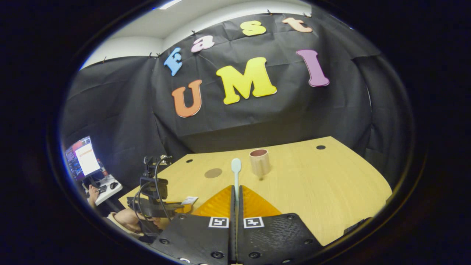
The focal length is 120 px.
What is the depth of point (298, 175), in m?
0.36
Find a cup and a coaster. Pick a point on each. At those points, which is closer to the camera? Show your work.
Cup: at (259, 162), depth ≈ 40.7 cm
Coaster: at (213, 173), depth ≈ 53.7 cm
Depths: 40.7 < 53.7
Closer: cup
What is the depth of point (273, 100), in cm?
65.2
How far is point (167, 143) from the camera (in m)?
1.01
